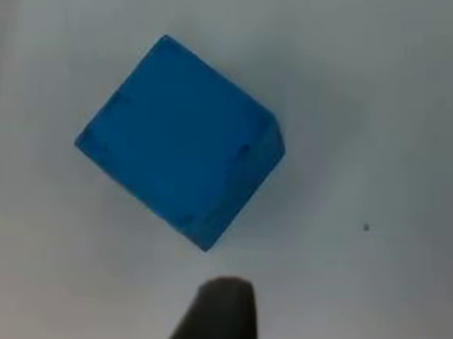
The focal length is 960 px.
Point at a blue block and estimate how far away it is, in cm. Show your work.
Location: (190, 144)
Edges: (139, 197), (232, 84)
Size in pixels = sqrt((232 - 139)**2 + (197 - 84)**2) = 146 px
Real size ~ 4.9 cm
Distance = focal length * real size / size in pixels = 960 * 4.9 / 146 = 32.2 cm
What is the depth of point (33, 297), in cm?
36.3
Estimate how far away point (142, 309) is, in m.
0.358
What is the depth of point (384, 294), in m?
0.354
